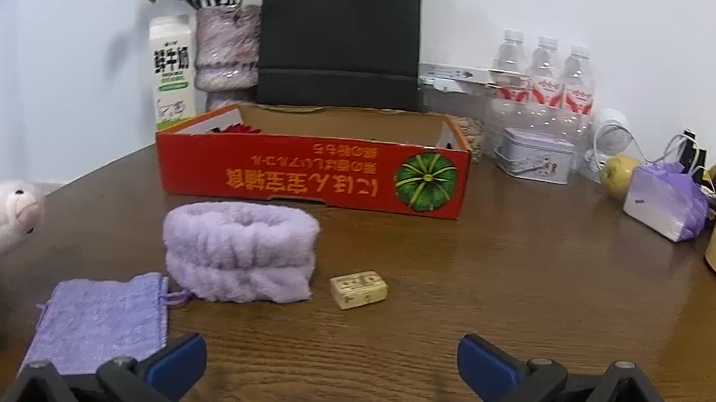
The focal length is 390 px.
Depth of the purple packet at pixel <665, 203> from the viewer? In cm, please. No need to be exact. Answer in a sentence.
The purple packet at pixel <665, 203> lies at roughly 35 cm from the camera.

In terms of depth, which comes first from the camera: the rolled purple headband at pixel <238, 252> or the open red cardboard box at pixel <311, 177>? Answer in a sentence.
Comparing how far the rolled purple headband at pixel <238, 252> and the open red cardboard box at pixel <311, 177> are from the camera, the nearer is the rolled purple headband.

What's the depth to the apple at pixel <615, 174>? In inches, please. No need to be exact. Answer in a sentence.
Along the camera's viewing axis, the apple at pixel <615, 174> is 17 in out.

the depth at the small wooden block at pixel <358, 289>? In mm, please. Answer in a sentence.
Measured from the camera, the small wooden block at pixel <358, 289> is 238 mm away.

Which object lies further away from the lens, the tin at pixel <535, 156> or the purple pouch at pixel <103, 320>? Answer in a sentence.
Depth comparison of the tin at pixel <535, 156> and the purple pouch at pixel <103, 320>: the farther is the tin.

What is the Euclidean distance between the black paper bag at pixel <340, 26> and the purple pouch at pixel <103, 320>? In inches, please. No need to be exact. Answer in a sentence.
Between the black paper bag at pixel <340, 26> and the purple pouch at pixel <103, 320>, the distance is 20 in.

